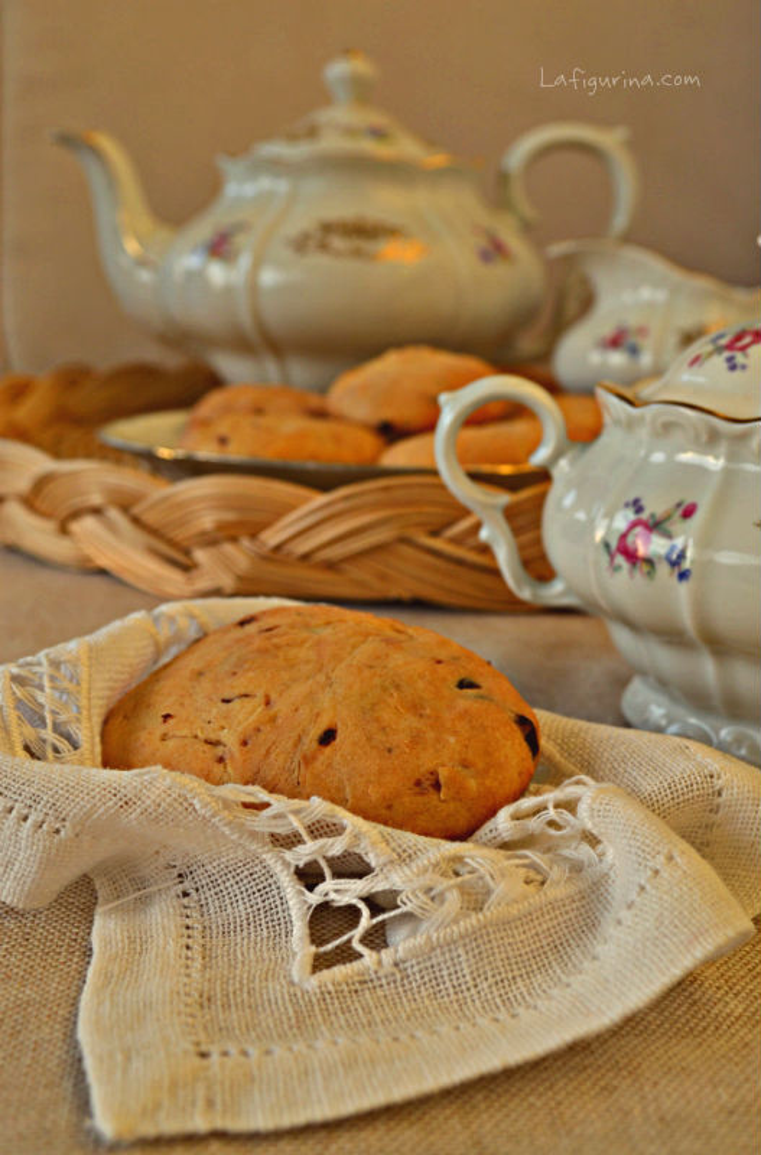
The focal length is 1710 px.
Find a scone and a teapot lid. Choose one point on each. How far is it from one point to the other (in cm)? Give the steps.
Scone: pixel (337, 718), depth ~ 41.5 cm
Teapot lid: pixel (351, 124), depth ~ 70.0 cm
Offset in the image plane ~ 22.0 cm
Depth offset = 70.0 - 41.5 = 28.5 cm
Distance = sqrt(offset in the image plane**2 + depth offset**2) = sqrt(22.0**2 + 28.5**2) = 36.0 cm
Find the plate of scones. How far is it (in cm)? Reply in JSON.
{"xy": [350, 428], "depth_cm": 58.4}
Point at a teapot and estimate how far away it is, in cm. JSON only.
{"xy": [335, 243], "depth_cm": 67.9}
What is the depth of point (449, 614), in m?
0.549
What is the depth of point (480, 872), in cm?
39.2
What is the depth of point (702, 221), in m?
0.909
